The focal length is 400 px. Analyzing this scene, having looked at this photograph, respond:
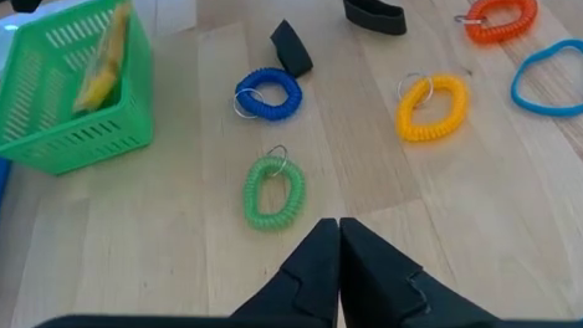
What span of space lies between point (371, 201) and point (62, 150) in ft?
0.755

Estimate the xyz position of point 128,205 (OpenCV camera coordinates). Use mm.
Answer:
(-120, 31, 298)

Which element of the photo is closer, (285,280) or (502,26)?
(285,280)

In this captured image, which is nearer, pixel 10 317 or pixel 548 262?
pixel 548 262

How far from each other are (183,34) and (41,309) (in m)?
0.268

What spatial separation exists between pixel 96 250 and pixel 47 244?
0.147 ft

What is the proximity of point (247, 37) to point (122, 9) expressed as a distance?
110 mm

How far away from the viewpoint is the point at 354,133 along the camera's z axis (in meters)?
0.282

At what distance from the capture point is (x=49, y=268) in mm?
285

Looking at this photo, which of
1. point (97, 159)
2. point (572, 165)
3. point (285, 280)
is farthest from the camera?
point (97, 159)

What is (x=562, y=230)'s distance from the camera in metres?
0.214

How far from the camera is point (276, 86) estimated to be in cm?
32.7

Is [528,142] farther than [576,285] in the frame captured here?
Yes

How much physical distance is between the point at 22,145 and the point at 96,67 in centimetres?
8.6

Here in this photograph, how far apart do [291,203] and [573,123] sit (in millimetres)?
183

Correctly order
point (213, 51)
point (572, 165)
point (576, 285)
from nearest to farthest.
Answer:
point (576, 285)
point (572, 165)
point (213, 51)

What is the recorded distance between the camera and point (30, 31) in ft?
1.200

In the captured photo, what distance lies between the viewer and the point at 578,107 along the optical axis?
0.245 meters

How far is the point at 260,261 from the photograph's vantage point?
0.248 metres

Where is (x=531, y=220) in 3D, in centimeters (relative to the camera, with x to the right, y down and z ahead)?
(13.4, 3.2, 22.1)

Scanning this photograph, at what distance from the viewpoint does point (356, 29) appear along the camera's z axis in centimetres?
34.2

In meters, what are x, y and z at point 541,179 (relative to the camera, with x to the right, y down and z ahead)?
(0.146, 0.009, 0.231)

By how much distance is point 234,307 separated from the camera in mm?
237
